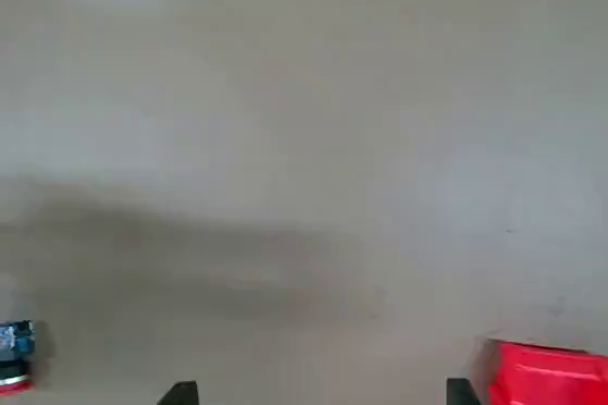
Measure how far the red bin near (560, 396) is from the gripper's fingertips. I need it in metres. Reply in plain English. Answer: Distance from the claw tips to the red bin near (560, 396) is estimated at 0.393 m.
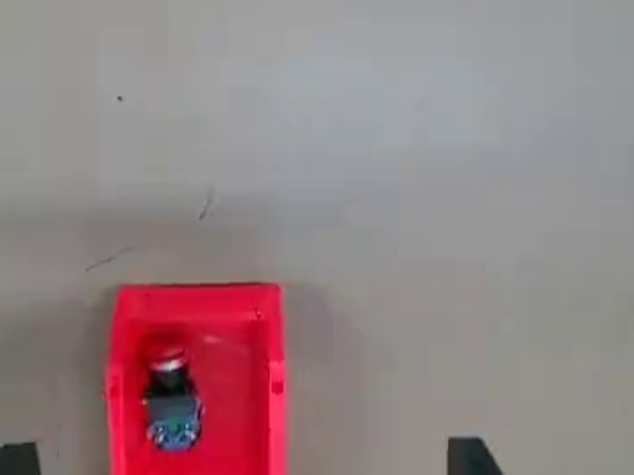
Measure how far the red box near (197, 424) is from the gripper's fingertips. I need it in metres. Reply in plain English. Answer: Distance from the claw tips to the red box near (197, 424) is estimated at 0.351 m.
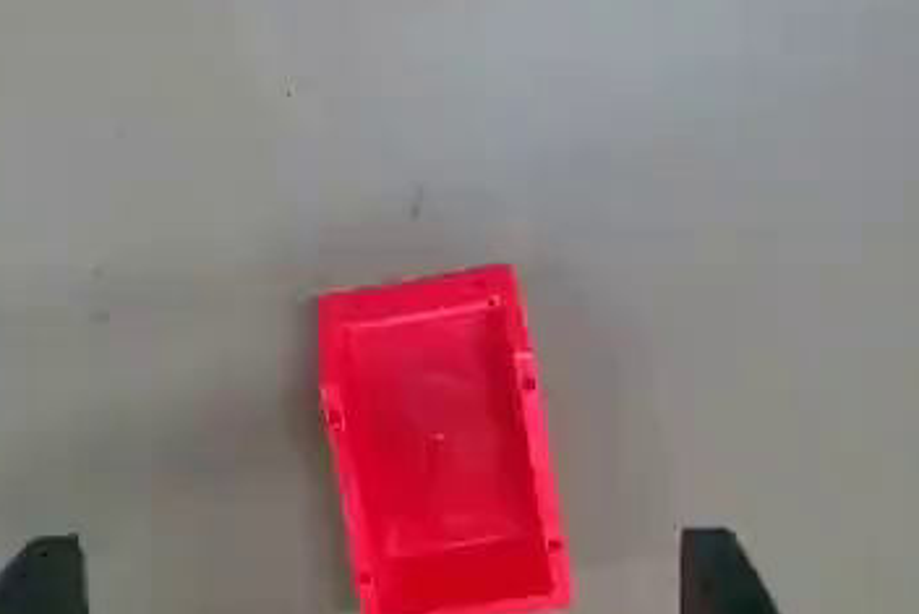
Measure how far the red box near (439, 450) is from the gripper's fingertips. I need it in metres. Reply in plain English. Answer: Distance from the claw tips to the red box near (439, 450) is estimated at 0.448 m.
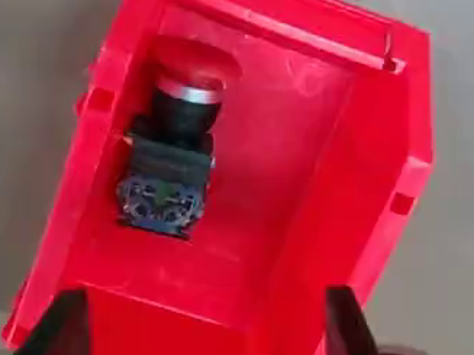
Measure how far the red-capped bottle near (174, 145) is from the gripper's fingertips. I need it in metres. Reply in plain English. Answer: Distance from the claw tips to the red-capped bottle near (174, 145) is estimated at 0.075 m.
